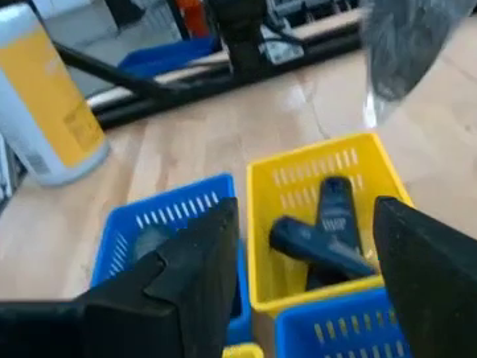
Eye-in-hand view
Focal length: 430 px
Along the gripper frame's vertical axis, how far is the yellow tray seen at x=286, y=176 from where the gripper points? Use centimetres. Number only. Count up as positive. -10.4
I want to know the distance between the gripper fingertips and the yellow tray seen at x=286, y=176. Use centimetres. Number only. 26.4
